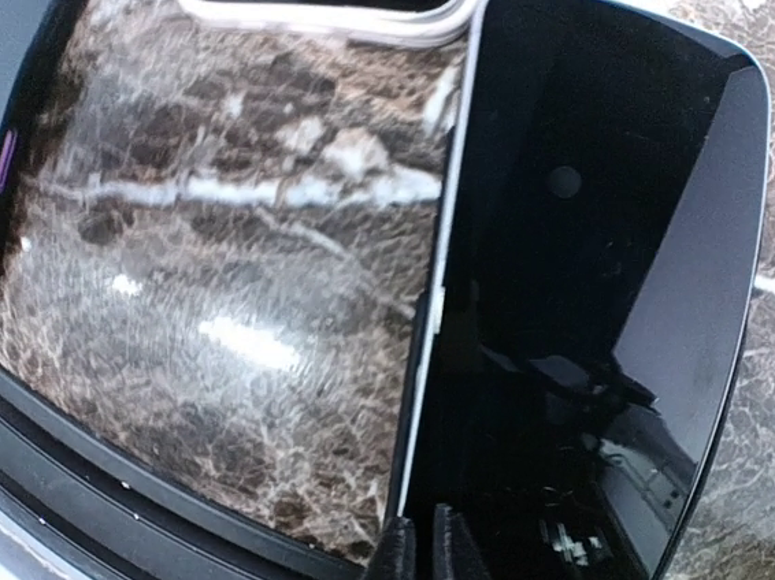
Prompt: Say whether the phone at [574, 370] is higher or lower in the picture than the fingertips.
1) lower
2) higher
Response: 2

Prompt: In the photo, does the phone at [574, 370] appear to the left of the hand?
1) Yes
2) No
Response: 2

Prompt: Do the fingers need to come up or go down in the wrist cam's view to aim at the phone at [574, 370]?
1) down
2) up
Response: 2

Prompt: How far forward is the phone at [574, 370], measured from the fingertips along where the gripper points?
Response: 18 mm

